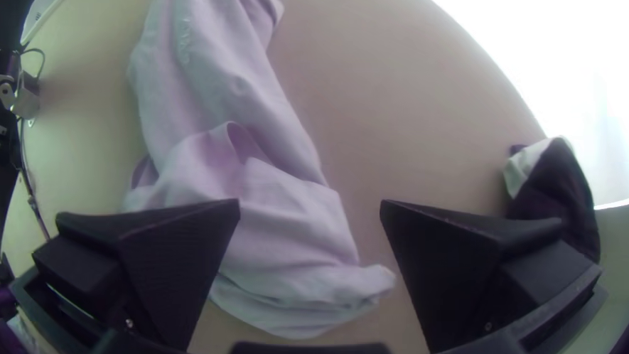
Is pixel column 319, row 275 in excess of 5 inches from the lens?
A: No B: Yes
-> B
If I'm looking through this camera, how far away is pixel column 279, row 303?
A: 3.3 inches B: 5.0 inches C: 7.4 inches
-> C
Estimate how far from the lens pixel column 104, row 180 is.
A: 8.9 inches B: 5.1 inches
-> A
Checking: how far is pixel column 176, row 249 from my camera right now?
A: 2.5 inches B: 5.0 inches C: 9.8 inches D: 19.2 inches
-> A
Pixel column 500, row 25 and pixel column 362, row 44: which of them is farther from the lens?
A: pixel column 500, row 25 B: pixel column 362, row 44
-> A
